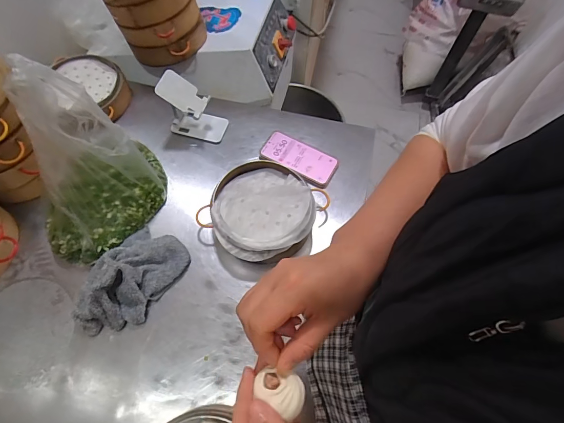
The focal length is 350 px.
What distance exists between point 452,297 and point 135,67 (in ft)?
2.87

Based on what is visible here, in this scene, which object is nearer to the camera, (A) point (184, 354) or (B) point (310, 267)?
(B) point (310, 267)

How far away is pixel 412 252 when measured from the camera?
0.24 m

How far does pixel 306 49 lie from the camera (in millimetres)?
1101

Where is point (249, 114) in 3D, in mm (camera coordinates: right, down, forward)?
(-70, -206, 736)

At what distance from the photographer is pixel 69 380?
1.591ft

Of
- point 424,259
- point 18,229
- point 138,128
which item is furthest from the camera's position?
point 138,128

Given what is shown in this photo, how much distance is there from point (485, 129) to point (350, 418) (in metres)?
0.27

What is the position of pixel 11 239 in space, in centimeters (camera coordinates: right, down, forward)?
(-44.7, 4.7, 54.9)

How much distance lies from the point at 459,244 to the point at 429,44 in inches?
64.77

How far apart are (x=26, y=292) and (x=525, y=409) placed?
648mm

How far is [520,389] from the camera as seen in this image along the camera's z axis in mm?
178

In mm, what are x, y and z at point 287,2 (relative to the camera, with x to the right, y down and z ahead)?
(12, -536, 892)

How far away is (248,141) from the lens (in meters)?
0.70

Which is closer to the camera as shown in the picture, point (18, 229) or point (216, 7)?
point (18, 229)

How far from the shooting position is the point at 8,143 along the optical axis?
526mm

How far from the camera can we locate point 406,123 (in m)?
1.66

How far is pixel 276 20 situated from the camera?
2.781 ft

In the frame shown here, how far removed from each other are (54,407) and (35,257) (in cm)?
24.2

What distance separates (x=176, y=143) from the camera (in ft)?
2.25

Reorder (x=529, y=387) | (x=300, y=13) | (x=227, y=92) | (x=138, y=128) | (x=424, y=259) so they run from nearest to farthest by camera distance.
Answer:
(x=529, y=387)
(x=424, y=259)
(x=138, y=128)
(x=227, y=92)
(x=300, y=13)

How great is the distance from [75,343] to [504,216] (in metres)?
0.56

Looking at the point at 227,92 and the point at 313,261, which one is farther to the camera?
the point at 227,92
